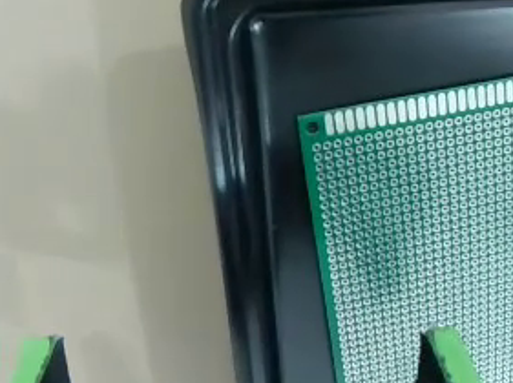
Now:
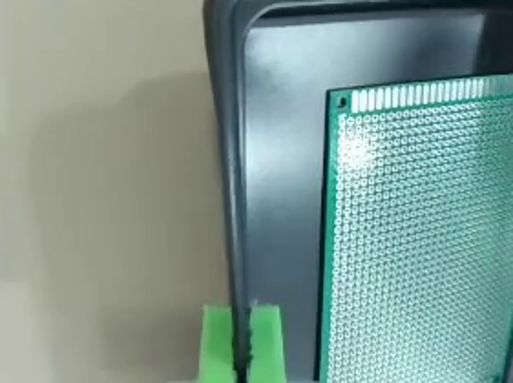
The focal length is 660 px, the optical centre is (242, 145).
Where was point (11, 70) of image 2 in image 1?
out of view
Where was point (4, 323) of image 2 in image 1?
out of view
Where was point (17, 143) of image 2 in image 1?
out of view
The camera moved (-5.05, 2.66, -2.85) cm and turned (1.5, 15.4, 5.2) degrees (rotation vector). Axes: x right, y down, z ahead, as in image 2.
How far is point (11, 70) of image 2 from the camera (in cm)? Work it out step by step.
Same point in image 1: out of view, so can't triangulate
Depth ≈ 15.5 cm
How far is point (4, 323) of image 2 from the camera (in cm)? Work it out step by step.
Same point in image 1: out of view, so can't triangulate
Depth ≈ 17.3 cm
